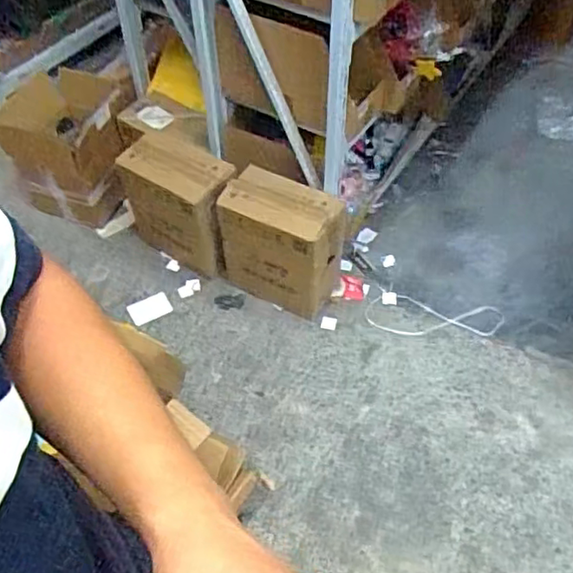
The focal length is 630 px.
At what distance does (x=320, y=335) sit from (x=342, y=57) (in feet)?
2.470

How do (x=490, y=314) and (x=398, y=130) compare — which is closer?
(x=490, y=314)

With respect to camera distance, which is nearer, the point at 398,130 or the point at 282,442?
the point at 282,442

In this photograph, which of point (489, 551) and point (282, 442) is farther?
point (282, 442)

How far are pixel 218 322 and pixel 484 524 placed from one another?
3.002 ft

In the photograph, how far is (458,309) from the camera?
73.91 inches

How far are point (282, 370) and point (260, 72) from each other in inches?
31.39

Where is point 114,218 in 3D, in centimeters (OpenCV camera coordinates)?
(-55.2, -22.0, 205.2)

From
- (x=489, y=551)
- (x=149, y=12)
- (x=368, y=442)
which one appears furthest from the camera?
(x=149, y=12)

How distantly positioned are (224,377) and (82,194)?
2.597ft

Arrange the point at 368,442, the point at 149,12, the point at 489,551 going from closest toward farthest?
the point at 489,551 → the point at 368,442 → the point at 149,12

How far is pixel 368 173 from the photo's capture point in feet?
6.435

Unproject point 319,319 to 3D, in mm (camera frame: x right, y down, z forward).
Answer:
(98, 98, 1852)

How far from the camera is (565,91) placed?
2551 mm

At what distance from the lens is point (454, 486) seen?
1.545 metres

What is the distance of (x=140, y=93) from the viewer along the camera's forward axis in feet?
6.543

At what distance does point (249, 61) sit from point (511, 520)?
131.7 centimetres

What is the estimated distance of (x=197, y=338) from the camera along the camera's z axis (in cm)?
184.7

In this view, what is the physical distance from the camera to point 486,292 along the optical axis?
6.371 feet

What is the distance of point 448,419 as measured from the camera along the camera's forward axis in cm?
165.7

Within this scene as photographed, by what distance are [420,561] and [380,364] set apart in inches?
20.85

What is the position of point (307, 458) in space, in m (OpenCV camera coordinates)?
(0.054, 0.446, 1.616)

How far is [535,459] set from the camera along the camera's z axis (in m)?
1.594
